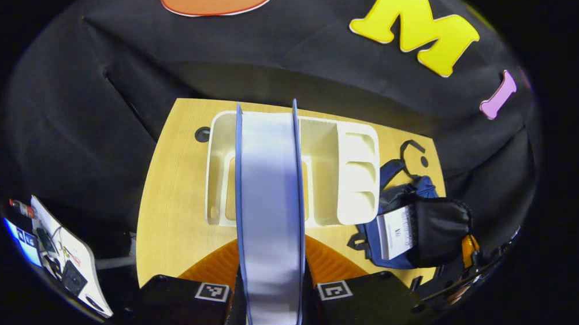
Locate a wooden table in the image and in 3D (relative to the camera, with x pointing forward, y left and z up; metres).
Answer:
[167, 198], at (0.382, 0.304, -0.105)

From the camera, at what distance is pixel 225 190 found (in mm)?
420

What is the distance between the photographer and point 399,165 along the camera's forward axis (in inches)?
21.37

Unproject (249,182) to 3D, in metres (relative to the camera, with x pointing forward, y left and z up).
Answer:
(0.111, 0.024, -0.014)

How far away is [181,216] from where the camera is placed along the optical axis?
374mm

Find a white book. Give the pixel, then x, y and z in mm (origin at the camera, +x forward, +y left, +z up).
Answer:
[396,230], at (430, -311, -218)

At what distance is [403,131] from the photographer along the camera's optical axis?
2.135 feet

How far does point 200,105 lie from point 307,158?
37.7 centimetres

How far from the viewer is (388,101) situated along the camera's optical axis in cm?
47.7

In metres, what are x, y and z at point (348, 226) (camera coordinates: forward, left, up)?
(0.455, -0.164, -0.197)

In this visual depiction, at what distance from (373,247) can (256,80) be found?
61.0cm

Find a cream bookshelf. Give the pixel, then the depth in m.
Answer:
[358, 180], 0.348 m

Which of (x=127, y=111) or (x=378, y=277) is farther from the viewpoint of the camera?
(x=127, y=111)

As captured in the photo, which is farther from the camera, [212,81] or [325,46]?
[212,81]

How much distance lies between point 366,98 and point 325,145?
23.1 cm

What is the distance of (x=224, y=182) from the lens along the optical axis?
42.8 cm

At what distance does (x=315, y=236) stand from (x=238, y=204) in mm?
389

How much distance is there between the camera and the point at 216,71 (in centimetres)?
39.5

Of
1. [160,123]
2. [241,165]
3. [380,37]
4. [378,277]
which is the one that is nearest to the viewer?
[378,277]

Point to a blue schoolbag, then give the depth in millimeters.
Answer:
(393, 204), 454 millimeters

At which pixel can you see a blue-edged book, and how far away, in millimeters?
(270, 209), 108 millimeters

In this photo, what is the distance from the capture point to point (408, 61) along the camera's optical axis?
318 millimetres
